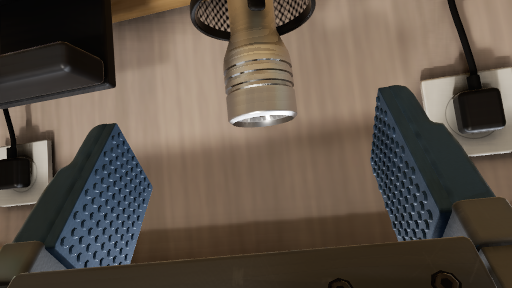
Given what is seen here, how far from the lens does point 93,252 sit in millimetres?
101

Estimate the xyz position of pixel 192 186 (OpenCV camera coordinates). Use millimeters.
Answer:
(-77, 52, 404)

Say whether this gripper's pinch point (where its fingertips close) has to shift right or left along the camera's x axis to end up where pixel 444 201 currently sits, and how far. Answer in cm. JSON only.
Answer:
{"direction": "right", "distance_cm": 4.6}

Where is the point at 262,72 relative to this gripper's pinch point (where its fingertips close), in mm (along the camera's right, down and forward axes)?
(6, -41, 61)

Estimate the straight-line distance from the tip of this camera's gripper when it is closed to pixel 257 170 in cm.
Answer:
25.8

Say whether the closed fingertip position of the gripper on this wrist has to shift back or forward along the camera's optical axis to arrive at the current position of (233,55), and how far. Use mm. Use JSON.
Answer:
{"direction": "forward", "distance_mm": 67}

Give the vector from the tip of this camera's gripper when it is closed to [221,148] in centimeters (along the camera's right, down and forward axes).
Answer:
(-3.9, 0.6, 26.8)

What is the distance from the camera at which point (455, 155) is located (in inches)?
3.36

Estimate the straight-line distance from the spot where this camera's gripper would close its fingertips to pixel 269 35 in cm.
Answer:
9.5

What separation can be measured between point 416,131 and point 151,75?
15.40 inches

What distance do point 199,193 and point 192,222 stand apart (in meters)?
0.036

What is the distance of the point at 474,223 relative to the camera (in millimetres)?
70

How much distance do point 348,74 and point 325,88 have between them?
1.16 inches

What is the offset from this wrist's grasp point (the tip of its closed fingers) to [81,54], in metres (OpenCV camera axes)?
(-0.145, -0.076, 0.150)

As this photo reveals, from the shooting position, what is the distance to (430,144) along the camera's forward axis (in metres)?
0.089

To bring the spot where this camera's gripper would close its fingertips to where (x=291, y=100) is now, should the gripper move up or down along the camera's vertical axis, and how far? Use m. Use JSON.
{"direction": "up", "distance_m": 0.026}

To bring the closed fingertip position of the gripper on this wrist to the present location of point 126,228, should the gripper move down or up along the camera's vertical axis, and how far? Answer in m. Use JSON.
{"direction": "down", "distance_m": 0.031}

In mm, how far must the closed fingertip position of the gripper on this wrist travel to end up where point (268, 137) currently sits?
257

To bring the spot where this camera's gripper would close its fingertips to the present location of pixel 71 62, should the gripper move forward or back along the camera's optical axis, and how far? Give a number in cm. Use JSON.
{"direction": "forward", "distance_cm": 13.7}

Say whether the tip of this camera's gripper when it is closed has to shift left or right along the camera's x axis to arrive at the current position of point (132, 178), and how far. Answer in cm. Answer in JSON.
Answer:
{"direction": "left", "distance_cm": 4.6}
